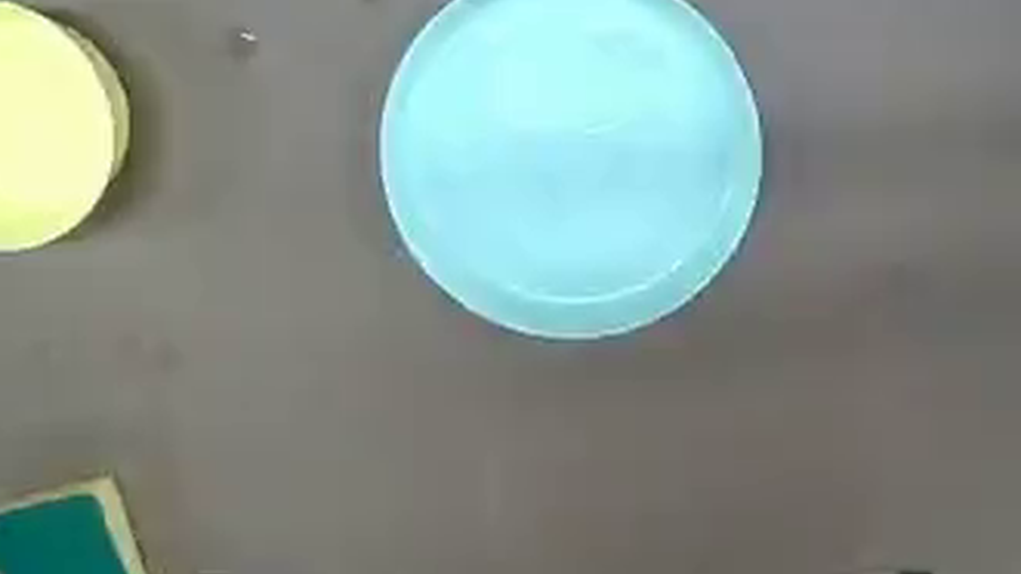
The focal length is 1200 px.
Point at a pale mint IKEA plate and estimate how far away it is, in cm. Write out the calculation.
Pixel: (569, 118)
Endpoints: (380, 151), (760, 151)
Span in the image = 760 - 380 = 380 px
Real span ≈ 18.3 cm
Distance = focal length × real span / span in the image = 1200 × 18.3 / 380 = 57.8 cm
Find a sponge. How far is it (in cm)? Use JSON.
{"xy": [63, 550], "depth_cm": 61.9}
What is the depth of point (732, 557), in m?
0.642
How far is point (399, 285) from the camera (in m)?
0.611
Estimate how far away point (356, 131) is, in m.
0.594
